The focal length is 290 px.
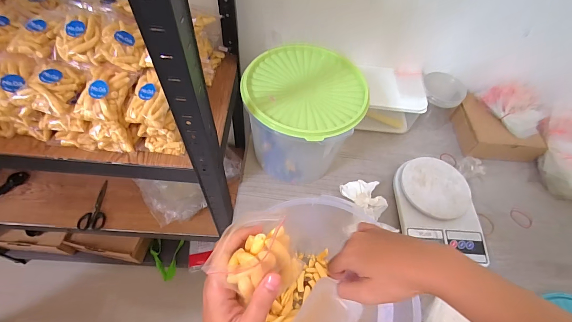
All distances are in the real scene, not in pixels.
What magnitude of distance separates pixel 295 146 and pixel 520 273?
0.477 meters

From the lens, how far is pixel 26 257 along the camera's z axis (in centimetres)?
113.1

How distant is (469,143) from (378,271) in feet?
1.753

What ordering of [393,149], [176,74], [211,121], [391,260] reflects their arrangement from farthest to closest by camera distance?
[393,149] → [211,121] → [176,74] → [391,260]

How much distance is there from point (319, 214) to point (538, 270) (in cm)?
42.8

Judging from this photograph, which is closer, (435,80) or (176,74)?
(176,74)

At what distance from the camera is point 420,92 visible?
24.76 inches

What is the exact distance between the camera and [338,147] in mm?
639

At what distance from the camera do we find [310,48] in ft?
1.733

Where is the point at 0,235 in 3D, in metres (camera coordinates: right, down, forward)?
(-1.014, 0.266, 1.014)

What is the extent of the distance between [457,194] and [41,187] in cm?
110.6

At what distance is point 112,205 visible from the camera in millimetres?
812

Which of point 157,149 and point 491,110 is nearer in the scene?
point 157,149

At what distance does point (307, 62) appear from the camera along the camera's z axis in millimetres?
515

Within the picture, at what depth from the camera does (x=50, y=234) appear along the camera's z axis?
1.055m

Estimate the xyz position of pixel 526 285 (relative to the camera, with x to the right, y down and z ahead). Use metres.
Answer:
(0.426, 0.221, 0.505)

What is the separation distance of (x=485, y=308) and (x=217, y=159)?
39.8cm

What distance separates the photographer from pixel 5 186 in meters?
0.824

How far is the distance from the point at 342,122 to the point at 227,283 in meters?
0.293

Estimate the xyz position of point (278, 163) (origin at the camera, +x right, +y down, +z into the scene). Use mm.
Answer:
(-15, 6, 589)

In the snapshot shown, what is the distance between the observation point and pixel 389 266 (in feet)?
0.839

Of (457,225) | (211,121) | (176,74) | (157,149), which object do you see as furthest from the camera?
(457,225)

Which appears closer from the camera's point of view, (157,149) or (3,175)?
(157,149)
